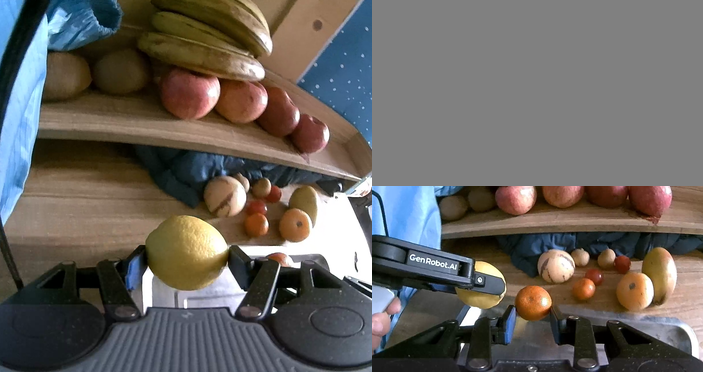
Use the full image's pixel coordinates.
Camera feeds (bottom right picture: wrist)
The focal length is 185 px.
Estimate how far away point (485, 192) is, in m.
0.301
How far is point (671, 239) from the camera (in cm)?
23.3
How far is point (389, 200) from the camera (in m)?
0.228
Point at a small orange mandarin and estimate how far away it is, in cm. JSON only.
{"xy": [533, 303], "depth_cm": 13.5}
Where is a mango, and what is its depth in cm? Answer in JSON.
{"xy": [659, 273], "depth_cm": 19.0}
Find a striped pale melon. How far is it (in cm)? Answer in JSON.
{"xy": [556, 266], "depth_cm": 24.1}
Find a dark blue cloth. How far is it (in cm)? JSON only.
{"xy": [605, 242], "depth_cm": 26.9}
